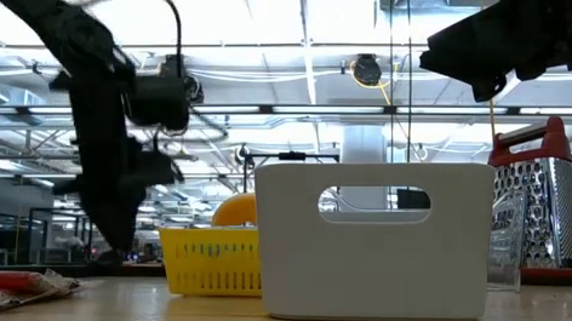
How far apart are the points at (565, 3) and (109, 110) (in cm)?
46.9
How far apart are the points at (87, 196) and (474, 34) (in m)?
0.469
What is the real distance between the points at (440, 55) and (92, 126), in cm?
39.9
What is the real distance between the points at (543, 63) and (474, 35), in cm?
7.3
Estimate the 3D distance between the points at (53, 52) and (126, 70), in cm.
9.7
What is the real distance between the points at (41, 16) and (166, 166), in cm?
21.0
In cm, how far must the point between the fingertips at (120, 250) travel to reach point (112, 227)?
4.3
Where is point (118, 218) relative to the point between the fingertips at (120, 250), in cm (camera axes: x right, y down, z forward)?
0.9, -4.1, -2.4
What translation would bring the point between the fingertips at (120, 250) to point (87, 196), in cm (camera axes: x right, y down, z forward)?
-3.2, -6.8, -1.8
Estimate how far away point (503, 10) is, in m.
0.302
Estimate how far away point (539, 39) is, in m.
0.282
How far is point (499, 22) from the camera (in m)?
0.304
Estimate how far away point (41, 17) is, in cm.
44.4
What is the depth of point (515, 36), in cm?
29.5
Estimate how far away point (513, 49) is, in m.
0.297
